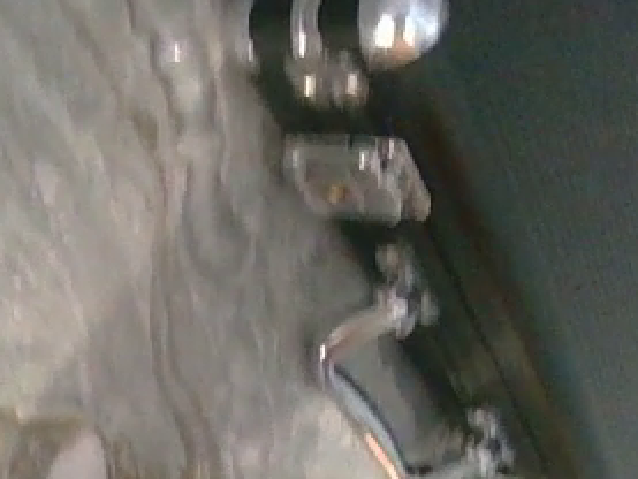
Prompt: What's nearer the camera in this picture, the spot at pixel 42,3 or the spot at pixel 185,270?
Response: the spot at pixel 42,3

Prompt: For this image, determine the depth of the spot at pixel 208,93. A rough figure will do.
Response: 256 mm

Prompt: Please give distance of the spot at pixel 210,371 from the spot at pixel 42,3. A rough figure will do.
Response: 113 mm

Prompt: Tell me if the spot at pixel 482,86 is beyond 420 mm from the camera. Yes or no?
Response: no

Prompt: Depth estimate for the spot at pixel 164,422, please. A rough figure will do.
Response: 253 mm

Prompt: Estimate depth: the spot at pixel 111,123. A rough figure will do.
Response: 230 mm

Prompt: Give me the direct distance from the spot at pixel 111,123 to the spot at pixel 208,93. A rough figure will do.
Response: 36 mm

